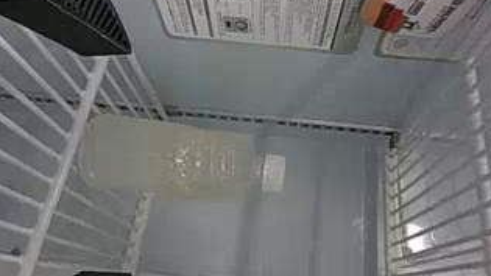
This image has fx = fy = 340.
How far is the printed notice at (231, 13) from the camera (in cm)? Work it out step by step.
Physical size ≈ 14.1 cm
Edge pixels: (161, 13), (342, 13)
Size in the image = 342 - 161 = 181 px
Depth = focal length * physical size / size in the image = 340 * 14.1 / 181 = 26.5 cm
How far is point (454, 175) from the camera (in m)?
0.256
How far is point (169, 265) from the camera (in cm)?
38.0
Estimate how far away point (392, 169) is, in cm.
38.4
